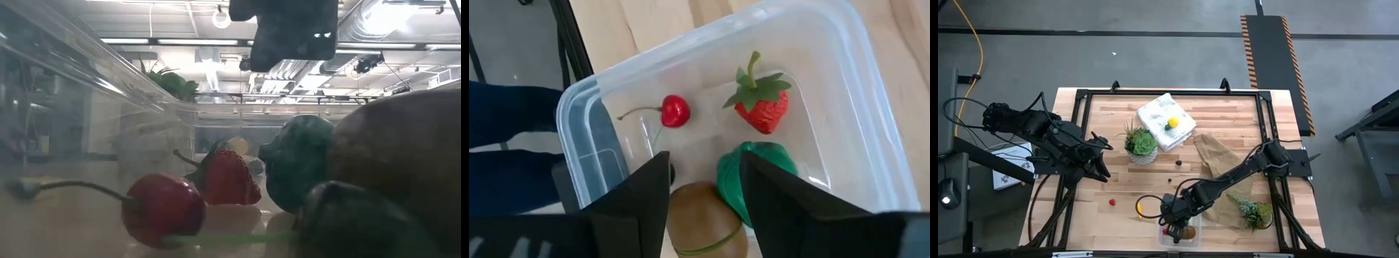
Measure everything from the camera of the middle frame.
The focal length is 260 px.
Input: Is 5 centimeters more than the distance from the fingertips to the tupperware at (867, 94)? Answer yes or no.
Output: No
